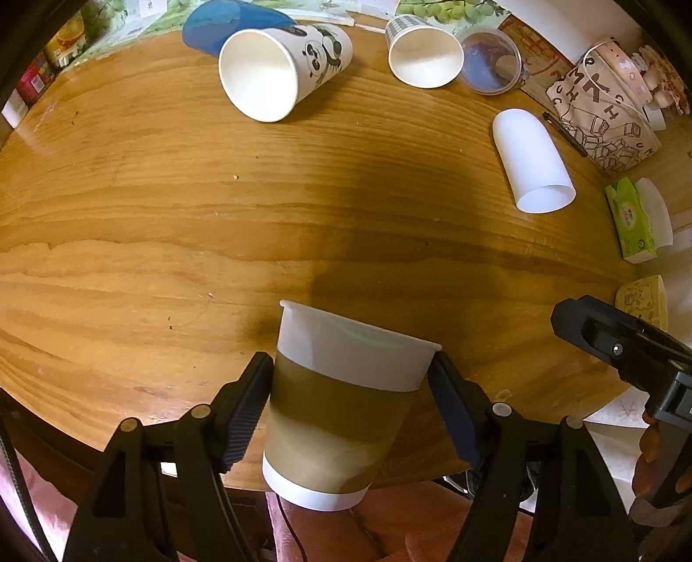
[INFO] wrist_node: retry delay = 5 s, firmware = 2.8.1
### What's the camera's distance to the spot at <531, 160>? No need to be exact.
16 cm

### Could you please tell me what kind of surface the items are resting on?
They are resting on a wooden tabletop with a visible grain.

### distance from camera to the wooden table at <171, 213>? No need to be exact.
14 cm

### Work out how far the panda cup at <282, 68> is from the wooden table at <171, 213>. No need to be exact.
12 cm

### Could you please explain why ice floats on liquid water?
Ice floats because it is less dense than liquid water.

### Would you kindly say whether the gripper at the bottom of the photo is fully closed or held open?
The gripper is held open, with its fingers on either side of an object.

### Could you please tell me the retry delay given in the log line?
5 seconds

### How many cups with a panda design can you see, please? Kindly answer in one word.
One

